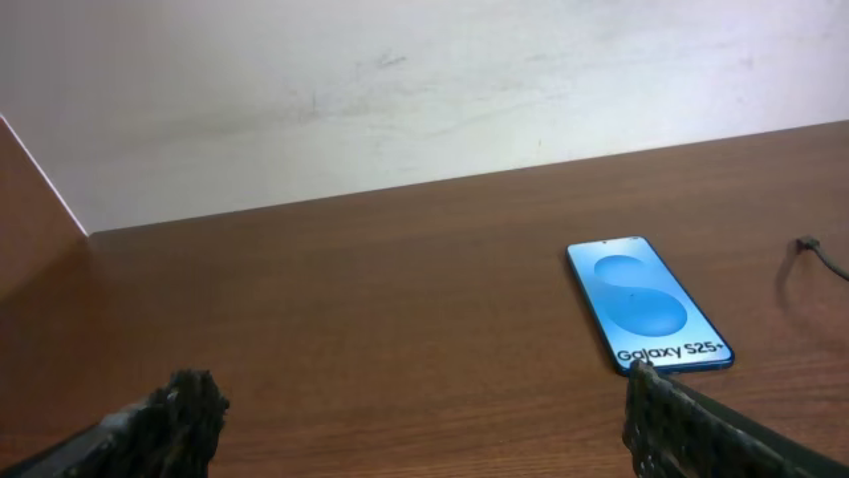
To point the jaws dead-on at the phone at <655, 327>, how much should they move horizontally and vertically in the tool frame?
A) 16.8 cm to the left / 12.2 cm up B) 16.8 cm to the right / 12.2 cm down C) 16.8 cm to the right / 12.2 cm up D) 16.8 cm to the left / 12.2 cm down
B
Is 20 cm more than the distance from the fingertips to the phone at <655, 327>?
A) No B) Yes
A
